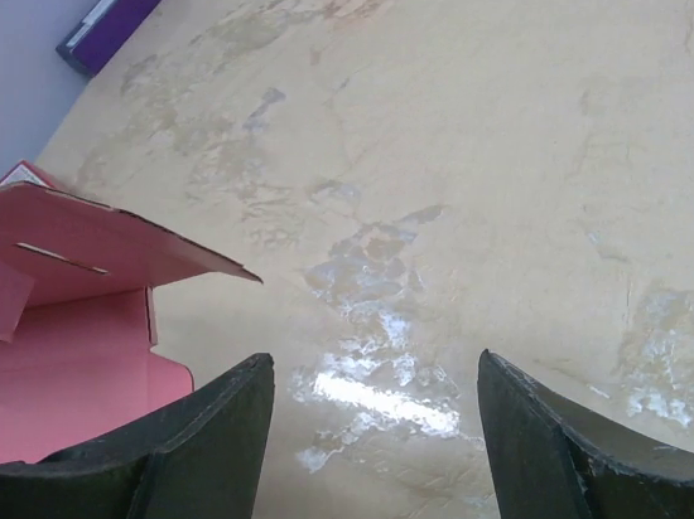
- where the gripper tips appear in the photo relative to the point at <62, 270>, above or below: below
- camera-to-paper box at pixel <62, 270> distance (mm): 165
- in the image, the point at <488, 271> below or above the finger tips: above
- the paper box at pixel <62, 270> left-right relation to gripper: left
